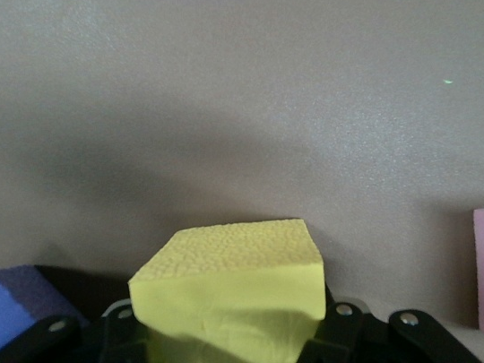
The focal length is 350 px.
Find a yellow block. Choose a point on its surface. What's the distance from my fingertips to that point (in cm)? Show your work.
Where the fingertips would meet: at (242, 275), depth ~ 16.4 cm
Yellow block: at (232, 291), depth ~ 10.1 cm
Ahead = object depth - fingertip depth = 10.1 - 16.4 = -6.3 cm
Right of the fingertips ~ 0.1 cm
Down from the fingertips ~ -1.8 cm
Distance = sqrt(ahead**2 + right**2 + down**2) = sqrt((-6.3)**2 + 0.1**2 + (-1.8)**2) = 6.6 cm
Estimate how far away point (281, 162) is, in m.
0.160
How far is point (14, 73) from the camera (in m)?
0.158
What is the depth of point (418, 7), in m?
0.160
